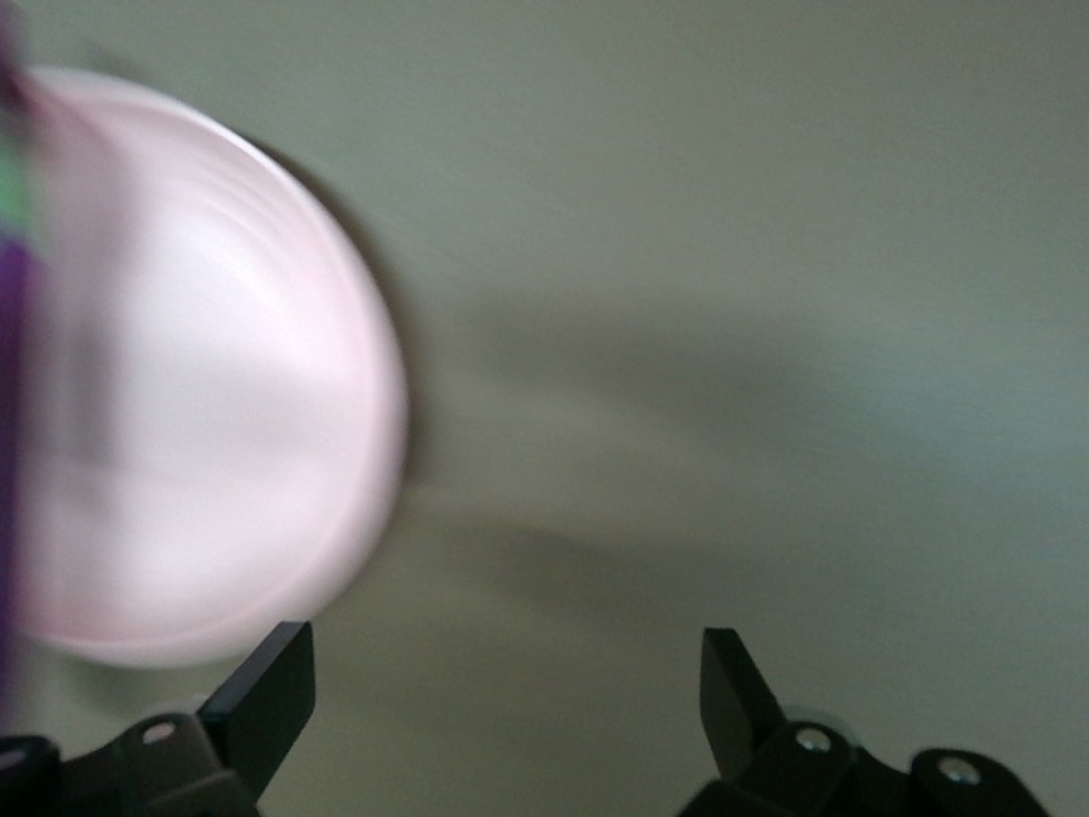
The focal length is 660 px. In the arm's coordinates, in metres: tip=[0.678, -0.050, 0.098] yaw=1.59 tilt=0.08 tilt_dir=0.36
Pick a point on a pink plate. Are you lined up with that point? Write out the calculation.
Pink plate: pixel (216, 412)
Spot straight below the gripper: (517, 535)
Offset right in the picture ≈ -0.108 m
Offset up in the picture ≈ 0.053 m
Picture right, in the arm's axes = (cos(yaw), sin(yaw)) = (cos(1.59), sin(1.59)) = (-0.019, 1.000)
Picture up, in the arm's axes = (-sin(yaw), cos(yaw)) = (-1.000, -0.019)
Move = offset right × picture right + offset up × picture up = -0.108 × (-0.019, 1.000) + 0.053 × (-1.000, -0.019) = (-0.051, -0.109) m
Goal = tip + move = (0.678, -0.050) + (-0.051, -0.109) = (0.627, -0.159) m
Distance to move = √((-0.051)² + (-0.109)²) = 0.120 m
Lined up (within 0.02 m)? 0.120 ≥ 0.02, so no
